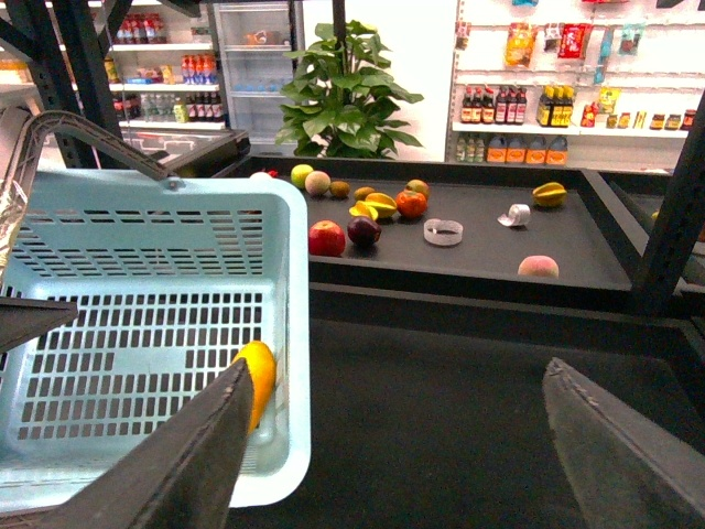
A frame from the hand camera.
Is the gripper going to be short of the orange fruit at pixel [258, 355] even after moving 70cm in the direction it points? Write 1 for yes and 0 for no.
0

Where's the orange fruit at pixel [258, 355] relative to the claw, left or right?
left

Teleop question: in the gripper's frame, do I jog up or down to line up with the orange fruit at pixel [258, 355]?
down

